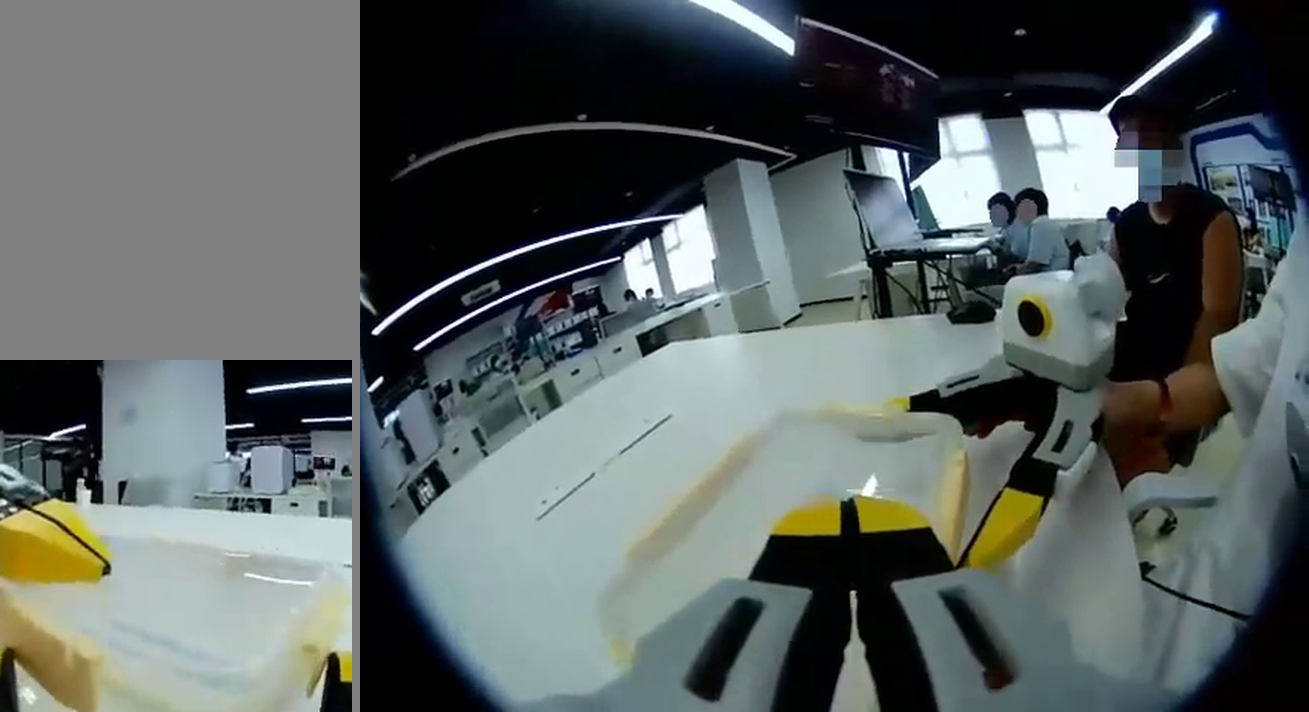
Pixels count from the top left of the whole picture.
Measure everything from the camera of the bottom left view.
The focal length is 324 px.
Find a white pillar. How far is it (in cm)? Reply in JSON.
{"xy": [157, 419], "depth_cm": 316.1}
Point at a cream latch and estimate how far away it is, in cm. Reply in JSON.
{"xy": [40, 648], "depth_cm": 9.4}
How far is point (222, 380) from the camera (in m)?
3.640
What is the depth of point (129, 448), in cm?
335.6
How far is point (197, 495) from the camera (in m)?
3.051
